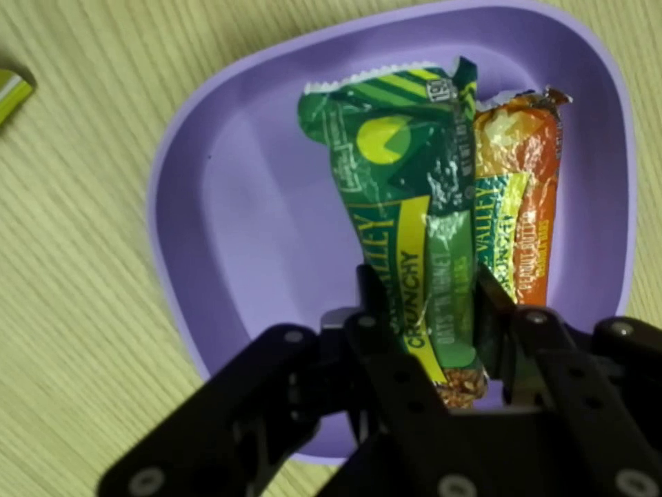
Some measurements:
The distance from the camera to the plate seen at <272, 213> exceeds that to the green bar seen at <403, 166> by 2.8 inches.
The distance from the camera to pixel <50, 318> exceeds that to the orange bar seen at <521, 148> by 1.3 inches.
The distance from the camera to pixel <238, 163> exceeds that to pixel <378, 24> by 1.1 inches.
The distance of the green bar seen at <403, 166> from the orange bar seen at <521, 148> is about 2.6 inches.
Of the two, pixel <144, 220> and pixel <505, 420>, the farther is pixel <144, 220>.
